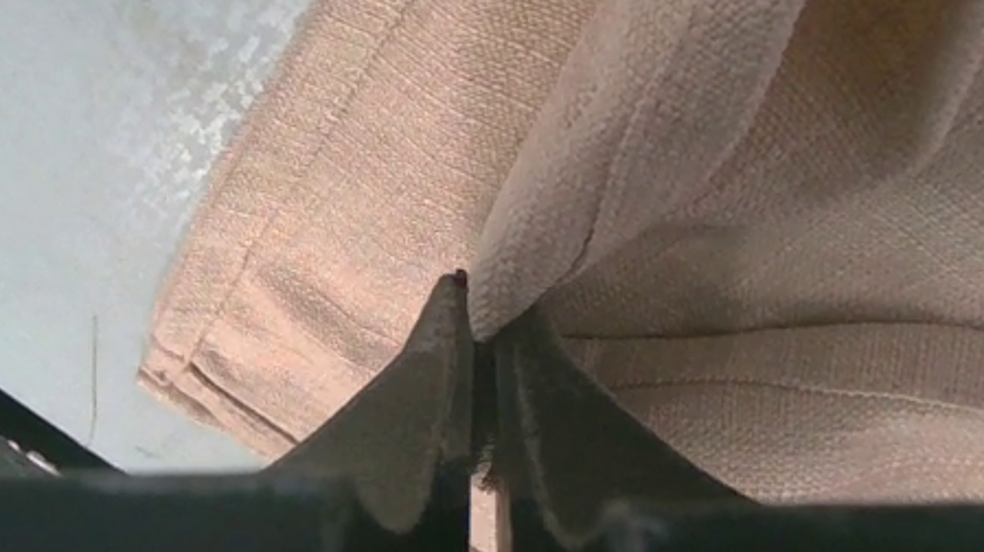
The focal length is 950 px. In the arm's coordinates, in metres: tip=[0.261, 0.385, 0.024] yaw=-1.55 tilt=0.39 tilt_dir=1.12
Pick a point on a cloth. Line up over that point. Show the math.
Cloth: at (860, 36)
Going straight down, the gripper lands at: (502, 254)
Offset right in the image ≈ 0.043 m
Offset up in the image ≈ 0.054 m
Image right, in the arm's axes = (cos(yaw), sin(yaw)) = (cos(-1.55), sin(-1.55)) = (0.021, -1.000)
Image up, in the arm's axes = (-sin(yaw), cos(yaw)) = (1.000, 0.021)
Move = offset right × image right + offset up × image up = 0.043 × (0.021, -1.000) + 0.054 × (1.000, 0.021) = (0.055, -0.042) m
New position = tip + move = (0.261, 0.385) + (0.055, -0.042) = (0.316, 0.343) m
Distance to move = √(0.055² + (-0.042)²) = 0.069 m
Lined up before the move (within 0.02 m)? 0.069 ≥ 0.02, so no
